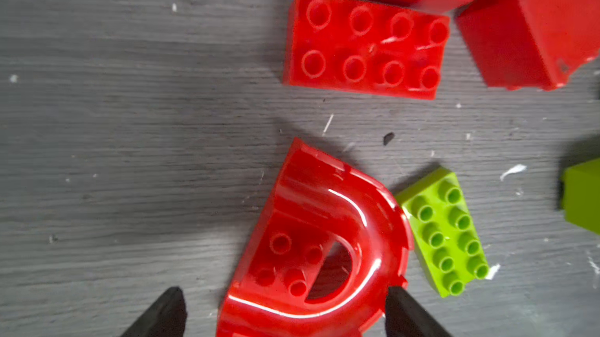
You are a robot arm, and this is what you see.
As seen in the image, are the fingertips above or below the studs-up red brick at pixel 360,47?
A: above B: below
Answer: B: below
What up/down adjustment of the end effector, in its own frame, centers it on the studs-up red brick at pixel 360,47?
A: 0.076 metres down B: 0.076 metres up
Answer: B: 0.076 metres up
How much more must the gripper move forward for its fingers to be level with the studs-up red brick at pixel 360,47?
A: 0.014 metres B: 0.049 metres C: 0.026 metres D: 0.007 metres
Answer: B: 0.049 metres
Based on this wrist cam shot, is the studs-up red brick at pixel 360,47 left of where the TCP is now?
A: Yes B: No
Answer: B: No
